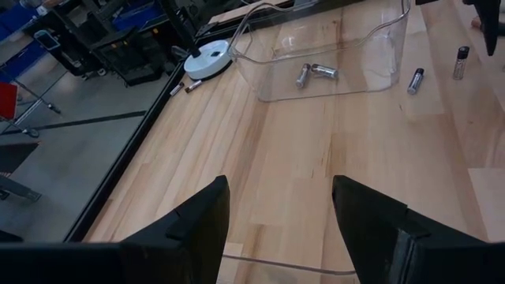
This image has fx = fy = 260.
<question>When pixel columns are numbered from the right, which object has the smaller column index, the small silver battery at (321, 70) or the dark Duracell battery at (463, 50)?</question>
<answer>The dark Duracell battery</answer>
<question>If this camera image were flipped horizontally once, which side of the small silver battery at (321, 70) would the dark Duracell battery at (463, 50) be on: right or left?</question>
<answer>Left</answer>
